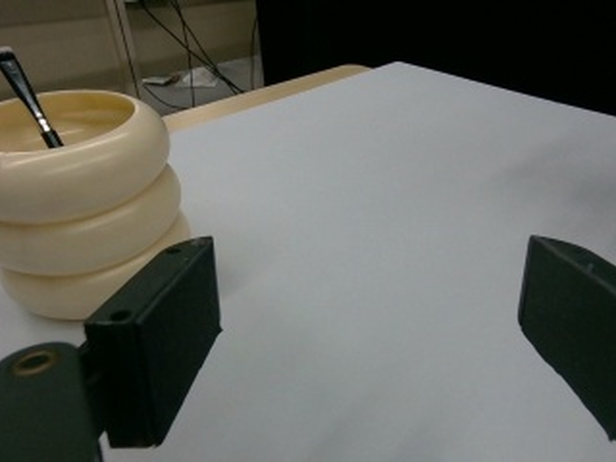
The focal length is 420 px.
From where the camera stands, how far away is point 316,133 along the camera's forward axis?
441 millimetres

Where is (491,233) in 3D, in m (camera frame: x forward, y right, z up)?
(0.302, 0.137, -0.002)

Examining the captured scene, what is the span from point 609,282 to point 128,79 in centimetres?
181.4

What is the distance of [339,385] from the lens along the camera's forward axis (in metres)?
0.204

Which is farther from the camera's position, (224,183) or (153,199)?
(224,183)

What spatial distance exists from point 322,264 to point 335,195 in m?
0.087

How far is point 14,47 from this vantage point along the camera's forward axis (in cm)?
136.3

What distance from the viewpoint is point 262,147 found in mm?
416

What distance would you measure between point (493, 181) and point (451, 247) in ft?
0.369

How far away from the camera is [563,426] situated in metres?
0.184

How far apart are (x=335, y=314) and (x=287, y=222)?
97 millimetres

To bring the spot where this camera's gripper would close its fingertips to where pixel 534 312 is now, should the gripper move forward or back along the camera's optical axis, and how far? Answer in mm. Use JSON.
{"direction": "back", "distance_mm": 21}

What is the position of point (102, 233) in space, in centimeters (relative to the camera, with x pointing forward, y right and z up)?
(20.7, -9.8, -0.1)

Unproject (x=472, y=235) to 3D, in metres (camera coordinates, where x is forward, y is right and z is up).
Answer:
(0.301, 0.122, -0.003)

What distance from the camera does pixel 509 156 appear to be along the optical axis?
15.77 inches

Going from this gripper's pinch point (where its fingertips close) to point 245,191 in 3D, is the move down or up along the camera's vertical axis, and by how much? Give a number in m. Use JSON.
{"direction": "up", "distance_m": 0.040}

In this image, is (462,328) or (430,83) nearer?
(462,328)

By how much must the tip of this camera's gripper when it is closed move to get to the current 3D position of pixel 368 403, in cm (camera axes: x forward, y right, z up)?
(8.3, 1.1, -7.4)

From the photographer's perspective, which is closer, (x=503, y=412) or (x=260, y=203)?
(x=503, y=412)

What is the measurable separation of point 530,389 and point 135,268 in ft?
0.697

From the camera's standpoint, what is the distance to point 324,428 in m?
0.187

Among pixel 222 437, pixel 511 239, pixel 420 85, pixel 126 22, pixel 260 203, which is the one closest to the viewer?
pixel 222 437

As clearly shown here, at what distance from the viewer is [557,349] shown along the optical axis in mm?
84

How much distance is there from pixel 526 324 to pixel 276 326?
0.159 m

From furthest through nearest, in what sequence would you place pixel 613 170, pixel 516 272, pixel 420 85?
pixel 420 85
pixel 613 170
pixel 516 272

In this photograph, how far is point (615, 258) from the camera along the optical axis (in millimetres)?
278

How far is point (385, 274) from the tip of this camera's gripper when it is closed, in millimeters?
160
